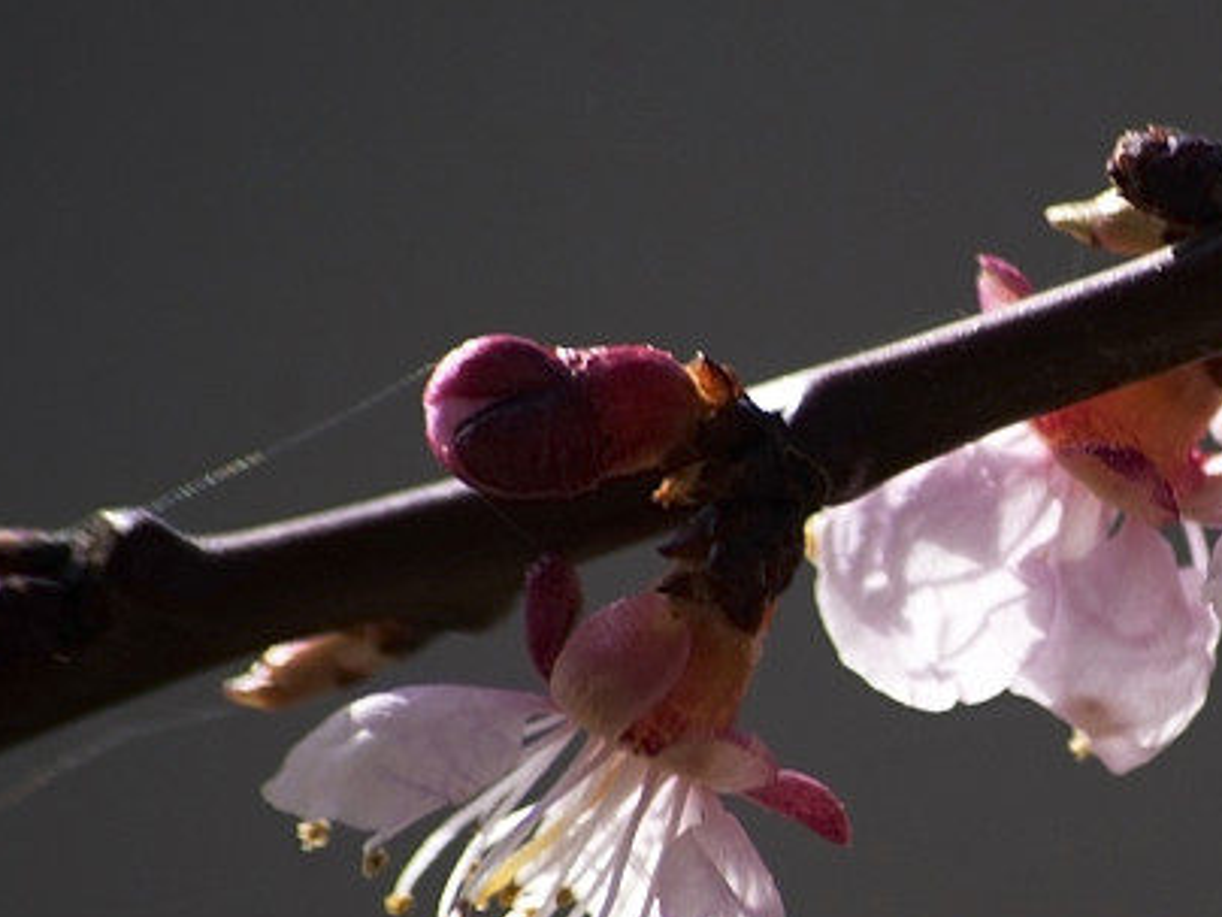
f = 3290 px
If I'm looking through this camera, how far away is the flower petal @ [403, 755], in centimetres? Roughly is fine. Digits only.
14
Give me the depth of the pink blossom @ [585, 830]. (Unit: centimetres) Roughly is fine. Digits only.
15
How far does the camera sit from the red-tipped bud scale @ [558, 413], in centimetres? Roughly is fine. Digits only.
13
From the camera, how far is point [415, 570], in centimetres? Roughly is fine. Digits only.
13
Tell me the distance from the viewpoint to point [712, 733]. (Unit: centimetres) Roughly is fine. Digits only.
14
